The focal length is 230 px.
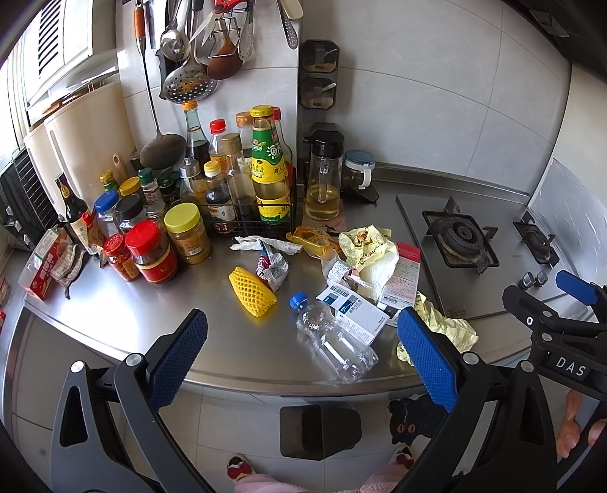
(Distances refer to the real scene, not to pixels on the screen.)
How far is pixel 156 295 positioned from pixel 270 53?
1.735 ft

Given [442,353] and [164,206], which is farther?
[164,206]

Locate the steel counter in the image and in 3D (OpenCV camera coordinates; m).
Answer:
(125, 315), at (-0.351, 0.140, 0.345)

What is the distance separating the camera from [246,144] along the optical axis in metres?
0.375

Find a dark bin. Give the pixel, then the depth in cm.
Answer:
(319, 430), 52.5 cm

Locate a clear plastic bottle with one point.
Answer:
[334, 341]

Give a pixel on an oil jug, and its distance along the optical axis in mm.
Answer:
(323, 182), 459 mm

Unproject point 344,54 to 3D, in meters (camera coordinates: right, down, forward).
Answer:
(0.101, -0.471, 0.432)

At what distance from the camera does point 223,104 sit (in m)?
0.423

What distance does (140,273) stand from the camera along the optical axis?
0.416m

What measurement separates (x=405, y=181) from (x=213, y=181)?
1.885ft

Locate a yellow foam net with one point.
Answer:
[252, 291]

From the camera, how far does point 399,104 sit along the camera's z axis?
0.523 m

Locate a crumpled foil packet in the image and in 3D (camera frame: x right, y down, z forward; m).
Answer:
[272,266], at (-0.052, 0.036, 0.384)

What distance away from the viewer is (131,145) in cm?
44.7

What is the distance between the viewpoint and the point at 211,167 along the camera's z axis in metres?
0.383

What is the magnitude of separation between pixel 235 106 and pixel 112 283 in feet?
1.579

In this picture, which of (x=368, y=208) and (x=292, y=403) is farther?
(x=292, y=403)

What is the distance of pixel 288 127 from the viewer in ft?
1.550

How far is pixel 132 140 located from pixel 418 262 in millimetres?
728

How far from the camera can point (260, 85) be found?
0.399m

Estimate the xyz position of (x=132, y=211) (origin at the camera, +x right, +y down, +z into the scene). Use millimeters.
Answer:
(-327, -64, 356)

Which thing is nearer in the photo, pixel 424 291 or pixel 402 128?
pixel 424 291
